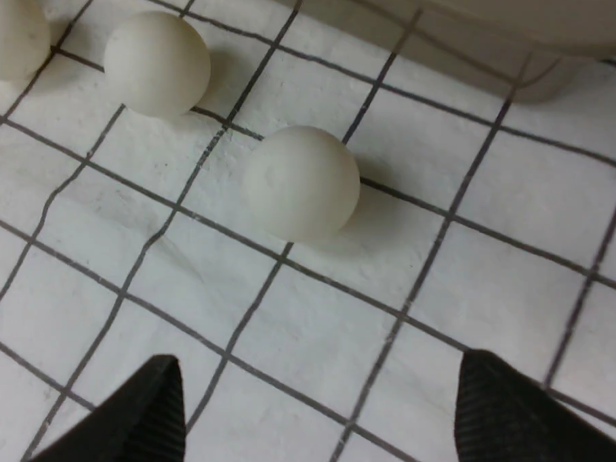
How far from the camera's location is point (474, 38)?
226 mm

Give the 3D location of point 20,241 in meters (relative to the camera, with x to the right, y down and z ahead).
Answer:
(-0.123, 0.004, 0.261)

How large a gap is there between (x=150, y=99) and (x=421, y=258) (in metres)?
0.13

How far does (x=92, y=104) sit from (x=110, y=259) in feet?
0.26

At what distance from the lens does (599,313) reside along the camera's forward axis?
21.4 centimetres

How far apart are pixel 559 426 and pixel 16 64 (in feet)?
0.92

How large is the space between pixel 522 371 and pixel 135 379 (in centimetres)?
15.0

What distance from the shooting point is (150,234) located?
25.3cm

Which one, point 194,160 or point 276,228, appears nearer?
point 276,228

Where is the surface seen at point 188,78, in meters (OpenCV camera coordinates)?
(-0.050, -0.064, 0.258)

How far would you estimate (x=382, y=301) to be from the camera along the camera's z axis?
228 millimetres

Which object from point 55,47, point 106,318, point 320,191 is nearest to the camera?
point 320,191

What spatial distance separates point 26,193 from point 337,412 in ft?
0.54

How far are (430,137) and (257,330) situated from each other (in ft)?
0.34

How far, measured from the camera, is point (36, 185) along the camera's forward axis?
10.64 inches

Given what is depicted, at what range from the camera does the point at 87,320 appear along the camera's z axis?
24.3 centimetres

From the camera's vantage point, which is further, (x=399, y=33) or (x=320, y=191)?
(x=399, y=33)

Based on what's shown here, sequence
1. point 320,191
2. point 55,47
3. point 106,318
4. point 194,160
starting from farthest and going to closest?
point 55,47, point 194,160, point 106,318, point 320,191

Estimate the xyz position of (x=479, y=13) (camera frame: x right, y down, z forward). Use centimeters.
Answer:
(4.6, -5.8, 16.6)

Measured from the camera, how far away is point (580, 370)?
208 mm

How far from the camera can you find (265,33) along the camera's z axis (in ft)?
0.93

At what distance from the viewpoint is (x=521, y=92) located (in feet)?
0.80

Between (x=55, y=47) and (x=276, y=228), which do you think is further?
(x=55, y=47)
